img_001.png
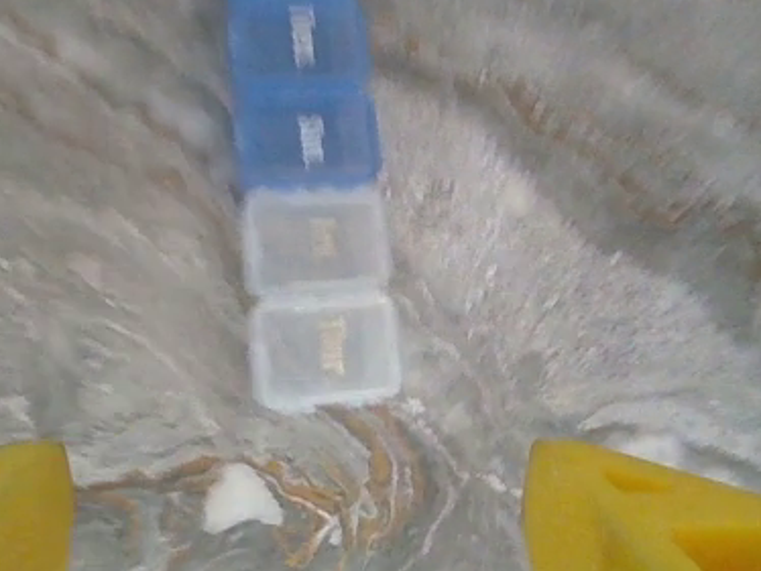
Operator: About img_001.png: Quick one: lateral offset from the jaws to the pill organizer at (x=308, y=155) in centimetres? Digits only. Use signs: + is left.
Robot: -0.3
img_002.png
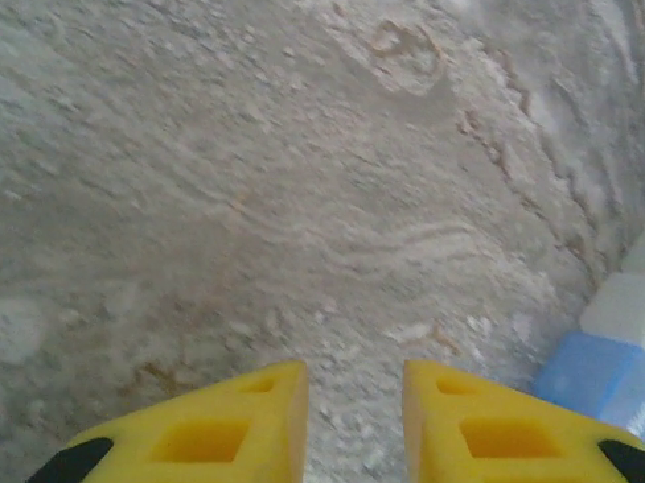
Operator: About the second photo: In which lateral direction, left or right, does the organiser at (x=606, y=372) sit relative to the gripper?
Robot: right
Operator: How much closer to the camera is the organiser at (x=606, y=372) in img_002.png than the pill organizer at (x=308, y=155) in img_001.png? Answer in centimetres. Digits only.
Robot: 7.6
